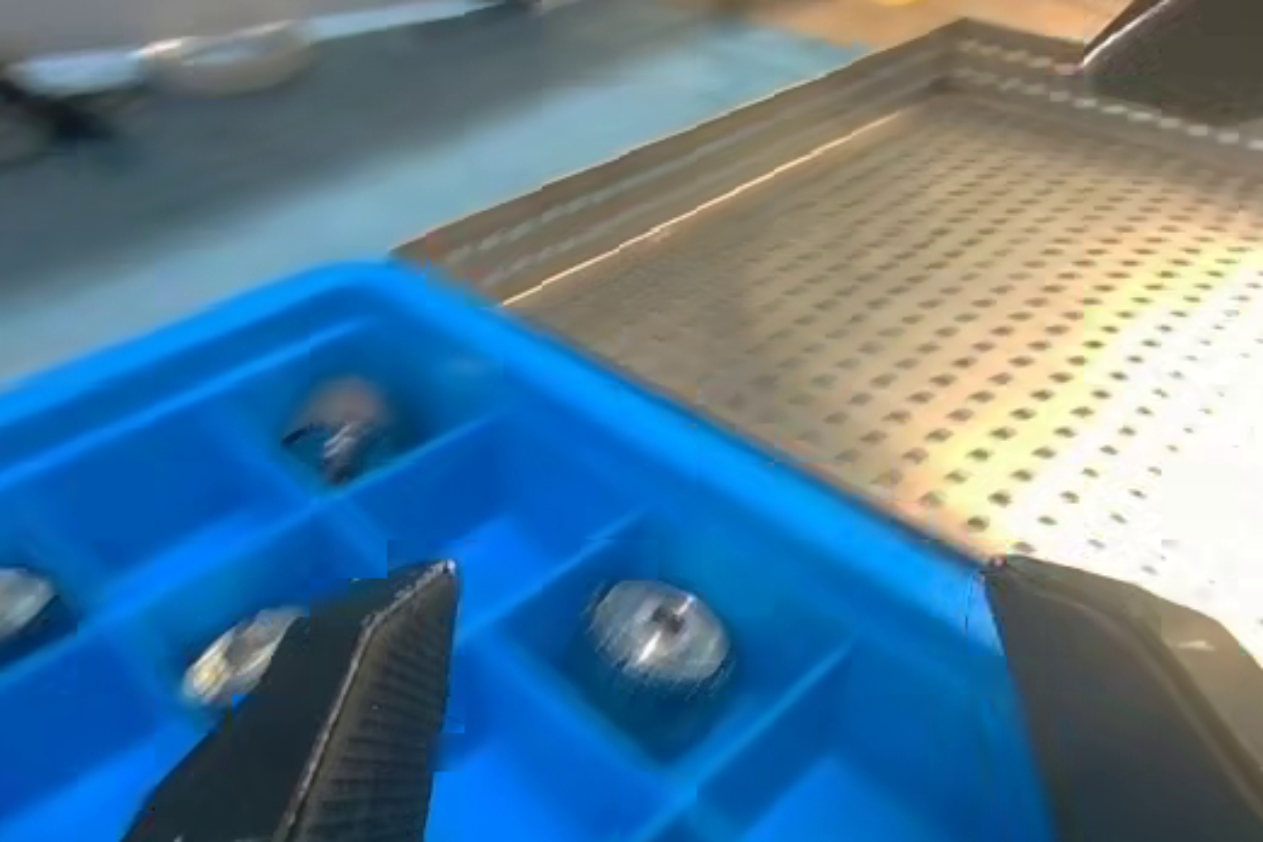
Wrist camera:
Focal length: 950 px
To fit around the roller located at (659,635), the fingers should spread 31 mm.
